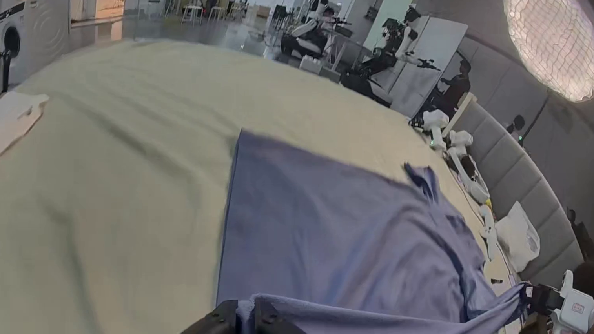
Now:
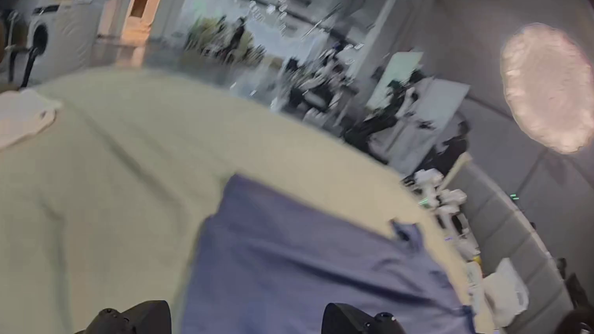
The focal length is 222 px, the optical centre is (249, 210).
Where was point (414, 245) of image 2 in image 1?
[430, 190]
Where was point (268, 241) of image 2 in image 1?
[288, 200]
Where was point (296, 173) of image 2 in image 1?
[304, 124]
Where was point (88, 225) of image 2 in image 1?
[99, 217]
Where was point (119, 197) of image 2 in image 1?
[125, 180]
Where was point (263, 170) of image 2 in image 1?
[270, 125]
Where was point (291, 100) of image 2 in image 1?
[283, 49]
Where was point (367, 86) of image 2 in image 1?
[361, 27]
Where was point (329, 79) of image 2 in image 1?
[320, 23]
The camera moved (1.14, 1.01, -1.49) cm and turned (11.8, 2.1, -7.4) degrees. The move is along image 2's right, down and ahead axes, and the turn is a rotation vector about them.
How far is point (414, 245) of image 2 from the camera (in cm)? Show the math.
In image 1: (430, 190)
Lens distortion: too large to triangulate
Depth by eye: about 46.8 cm
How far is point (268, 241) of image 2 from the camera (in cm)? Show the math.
In image 1: (288, 200)
Lens distortion: small
With the camera's turn undone = (288, 200) rotated by (-11.8, -2.1, 7.4) degrees = (278, 251)
Disparity in x = 278 - 268 = 10 px
Pixels from centre = 278 - 249 = 29 px
Depth = (focal length * move right - pixels from centre * move ahead) / disparity = (222 * 1.14 - 29 * (-1.49)) / 10 = (253.08 - (-43.21)) / 10 = 296.29 / 10 = 29.6 cm
